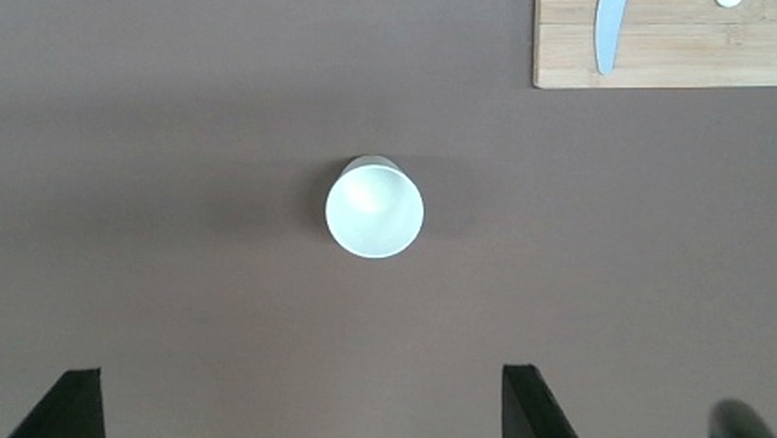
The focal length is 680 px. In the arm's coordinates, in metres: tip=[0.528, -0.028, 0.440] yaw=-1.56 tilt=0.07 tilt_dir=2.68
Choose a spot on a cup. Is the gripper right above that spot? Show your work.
Cup: at (375, 207)
Spot straight below the gripper: (344, 110)
Gap right in the picture ≈ 0.026 m
Gap up in the picture ≈ -0.074 m
Picture right, in the arm's axes = (cos(yaw), sin(yaw)) = (cos(-1.56), sin(-1.56)) = (0.011, -1.000)
Picture up, in the arm's axes = (-sin(yaw), cos(yaw)) = (1.000, 0.011)
Move = gap right × picture right + gap up × picture up = 0.026 × (0.011, -1.000) + (-0.074) × (1.000, 0.011) = (-0.074, -0.027) m
Target = tip + move = (0.528, -0.028) + (-0.074, -0.027) = (0.454, -0.055) m
Length of the move = √((-0.074)² + (-0.027)²) = 0.079 m
Lined up (within 0.02 m)? 0.079 ≥ 0.02, so no
